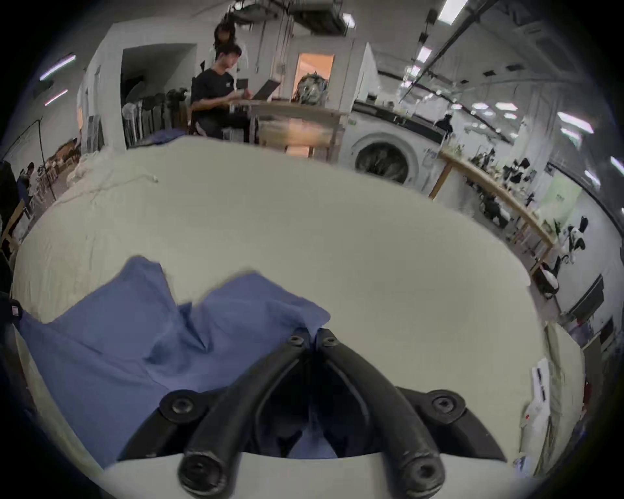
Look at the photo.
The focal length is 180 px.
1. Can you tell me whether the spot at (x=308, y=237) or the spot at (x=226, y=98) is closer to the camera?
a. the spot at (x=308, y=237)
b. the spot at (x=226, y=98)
a.
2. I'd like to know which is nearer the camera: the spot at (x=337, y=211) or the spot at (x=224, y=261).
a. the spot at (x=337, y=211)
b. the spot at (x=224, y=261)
b.
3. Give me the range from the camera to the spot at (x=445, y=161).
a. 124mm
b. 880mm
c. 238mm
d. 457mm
b.
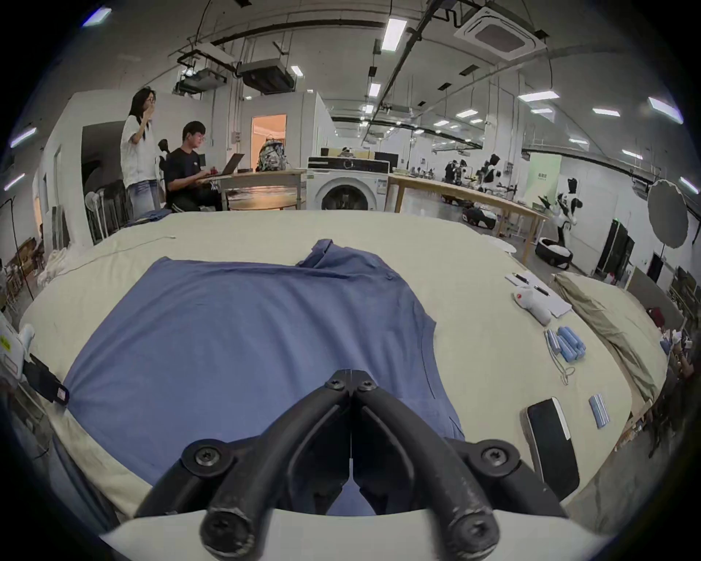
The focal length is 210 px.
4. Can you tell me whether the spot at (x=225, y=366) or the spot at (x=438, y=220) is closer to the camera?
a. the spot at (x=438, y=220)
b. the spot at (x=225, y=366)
b.
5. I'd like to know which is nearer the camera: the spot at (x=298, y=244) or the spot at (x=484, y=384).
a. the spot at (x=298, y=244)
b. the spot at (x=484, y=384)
b.
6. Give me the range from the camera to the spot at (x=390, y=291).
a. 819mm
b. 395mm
b.
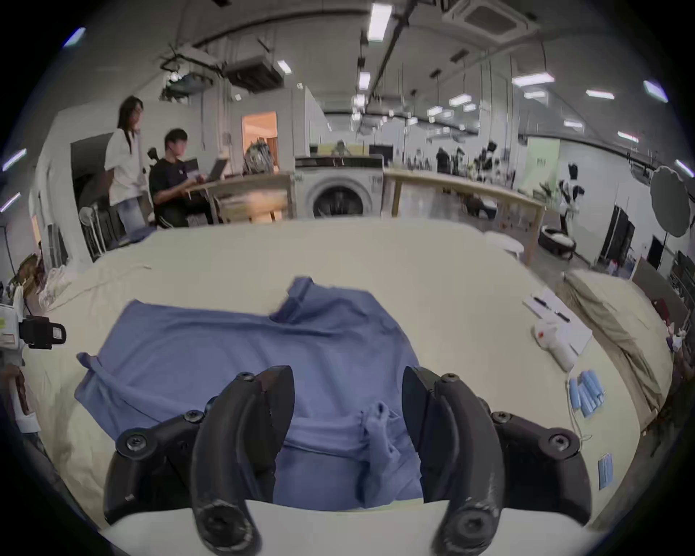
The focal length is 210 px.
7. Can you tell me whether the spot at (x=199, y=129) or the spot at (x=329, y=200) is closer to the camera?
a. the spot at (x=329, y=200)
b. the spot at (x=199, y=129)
a.
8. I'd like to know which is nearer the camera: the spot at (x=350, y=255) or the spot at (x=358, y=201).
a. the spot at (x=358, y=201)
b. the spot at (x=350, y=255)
b.
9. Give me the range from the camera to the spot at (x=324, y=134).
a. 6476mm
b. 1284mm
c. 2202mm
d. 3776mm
a.
